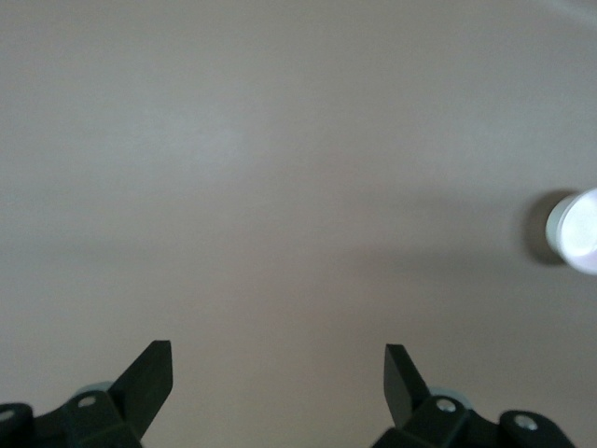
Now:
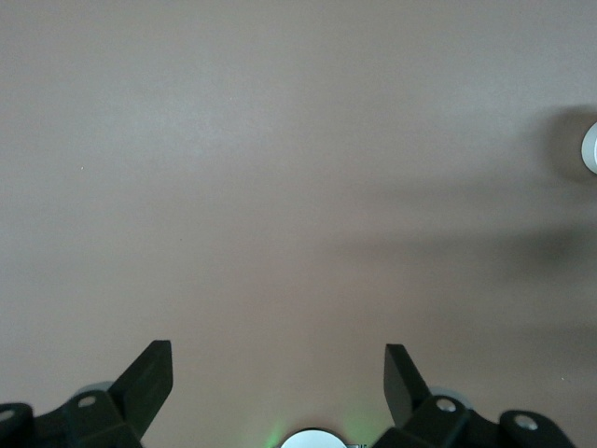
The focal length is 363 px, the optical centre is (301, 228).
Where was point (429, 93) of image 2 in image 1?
[385, 154]
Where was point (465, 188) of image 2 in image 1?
[419, 256]
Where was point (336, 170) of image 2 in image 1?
[280, 227]
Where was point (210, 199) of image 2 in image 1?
[144, 247]
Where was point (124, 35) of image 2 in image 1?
[63, 69]
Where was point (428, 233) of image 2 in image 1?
[377, 302]
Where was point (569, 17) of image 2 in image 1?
[536, 87]
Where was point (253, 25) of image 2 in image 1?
[200, 69]
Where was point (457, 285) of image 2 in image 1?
hidden
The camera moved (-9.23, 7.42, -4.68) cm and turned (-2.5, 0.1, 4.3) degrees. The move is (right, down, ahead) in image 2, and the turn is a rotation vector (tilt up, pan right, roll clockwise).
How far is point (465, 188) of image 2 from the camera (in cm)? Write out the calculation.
Match in image 1: (419, 256)
Lens distortion: small
Without the rotation = (419, 256) rotated by (2.5, -0.1, -4.3) degrees = (419, 231)
Shift in x = 419 - 465 = -46 px
Pixels from centre = 419 - 301 = 118 px
Depth = (focal length · move right - pixels from centre · move ahead) / shift = (363 · (-9.23) - 118 · (-4.68)) / (-46) = (-3350.49 - (-552.24)) / (-46) = -2798.25 / (-46) = 60.8 cm
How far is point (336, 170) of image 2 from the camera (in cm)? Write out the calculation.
Match in image 1: (280, 227)
Lens distortion: small
Without the rotation = (280, 227) rotated by (2.5, -0.1, -4.3) degrees = (279, 213)
Shift in x = 279 - 336 = -57 px
Pixels from centre = 279 - 301 = -22 px
Depth = (focal length · move right - pixels from centre · move ahead) / shift = (363 · (-9.23) - (-22) · (-4.68)) / (-57) = (-3350.49 - 102.96) / (-57) = -3453.45 / (-57) = 60.6 cm
